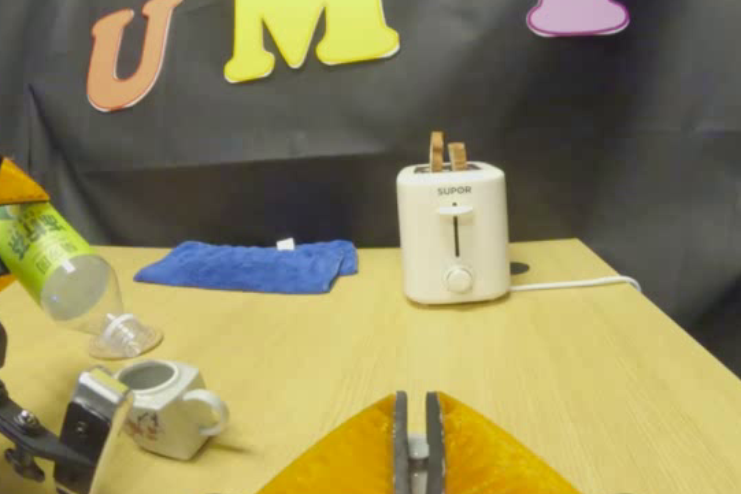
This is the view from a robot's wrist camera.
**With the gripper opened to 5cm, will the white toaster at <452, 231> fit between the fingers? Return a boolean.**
false

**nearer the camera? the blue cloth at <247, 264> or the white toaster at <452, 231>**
the white toaster

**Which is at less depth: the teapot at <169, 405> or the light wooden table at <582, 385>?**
the teapot

